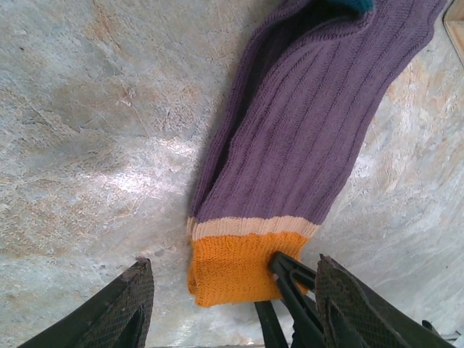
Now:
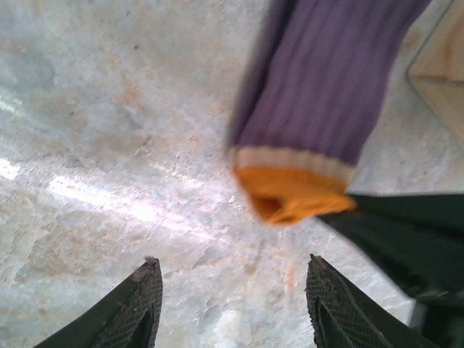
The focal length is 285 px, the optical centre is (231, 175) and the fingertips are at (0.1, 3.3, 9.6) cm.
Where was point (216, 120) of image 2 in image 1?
[215, 67]
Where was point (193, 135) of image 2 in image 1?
[187, 86]
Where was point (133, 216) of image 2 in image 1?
[115, 186]
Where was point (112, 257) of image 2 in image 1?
[91, 234]
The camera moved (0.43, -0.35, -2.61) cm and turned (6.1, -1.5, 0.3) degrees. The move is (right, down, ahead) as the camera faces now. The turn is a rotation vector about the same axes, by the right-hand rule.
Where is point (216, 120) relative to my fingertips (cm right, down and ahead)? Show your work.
Same point in image 1: (215, 67)
Lens distortion: small
Without the rotation = (215, 67) rotated by (-6.1, 1.5, -0.3) degrees = (222, 101)
Shift in y = 101 - 120 = -19 px
Pixels from centre = 101 - 175 = -74 px
Depth = (focal length × move down - pixels from centre × move ahead) / shift = (285 × (-0.35) - (-74) × (-2.61)) / (-19) = (-99.75 - 193.14) / (-19) = -292.89 / (-19) = 15.4 cm
Right of the camera = (x - centre x) × depth / focal length = (216 - 231) × 15.4 / 285 = -0.8 cm
Down from the camera = (y - centre y) × depth / focal length = (120 - 175) × 15.4 / 285 = -3.0 cm
From the fingertips = (right, down, depth) - fingertips = (-0.8, -3.0, 15.4) - (0.1, 3.3, 9.6) = (-0.9, -6.3, 5.8) cm
Between the fingers? no
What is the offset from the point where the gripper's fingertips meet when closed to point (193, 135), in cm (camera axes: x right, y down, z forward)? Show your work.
Same point in image 1: (187, 86)
Lens distortion: small
Without the rotation = (187, 86) rotated by (-6.1, 1.5, -0.3) degrees = (195, 119)
Shift in y = 119 - 135 = -16 px
Pixels from centre = 119 - 175 = -56 px
Depth = (focal length × move down - pixels from centre × move ahead) / shift = (285 × (-0.35) - (-56) × (-2.61)) / (-16) = (-99.75 - 146.16) / (-16) = -245.91 / (-16) = 15.4 cm
Right of the camera = (x - centre x) × depth / focal length = (193 - 231) × 15.4 / 285 = -2.1 cm
Down from the camera = (y - centre y) × depth / focal length = (135 - 175) × 15.4 / 285 = -2.2 cm
From the fingertips = (right, down, depth) - fingertips = (-2.1, -2.2, 15.4) - (0.1, 3.3, 9.6) = (-2.2, -5.5, 5.8) cm
Between the fingers? no
